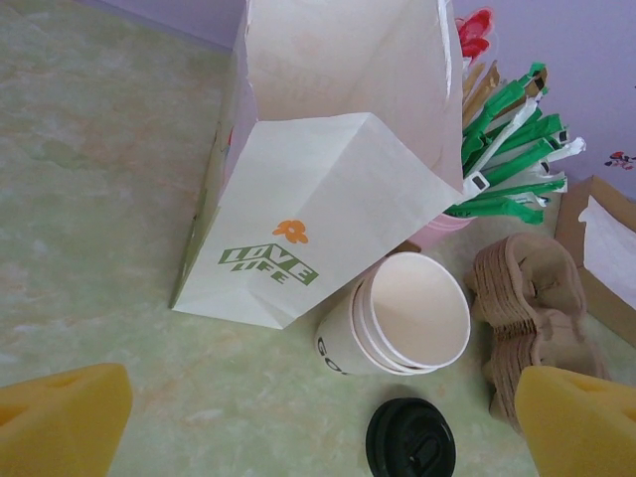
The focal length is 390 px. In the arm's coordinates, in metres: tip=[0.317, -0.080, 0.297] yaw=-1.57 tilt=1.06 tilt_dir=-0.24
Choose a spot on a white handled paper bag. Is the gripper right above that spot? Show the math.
White handled paper bag: at (336, 148)
Going straight down, the gripper lands at: (192, 423)
Gap right in the image ~ 0.021 m
Gap up in the image ~ 0.104 m
Image right, in the arm's axes = (cos(yaw), sin(yaw)) = (cos(-1.57), sin(-1.57)) = (0.001, -1.000)
Image up, in the arm's axes = (-sin(yaw), cos(yaw)) = (1.000, 0.001)
Move = gap right * image right + gap up * image up = 0.021 * (0.001, -1.000) + 0.104 * (1.000, 0.001) = (0.104, -0.021) m
Target = tip + move = (0.317, -0.080) + (0.104, -0.021) = (0.421, -0.101) m
Distance to move = sqrt(0.104**2 + (-0.021)**2) = 0.106 m
Lined up (within 0.02 m)? 0.106 >= 0.02, so no
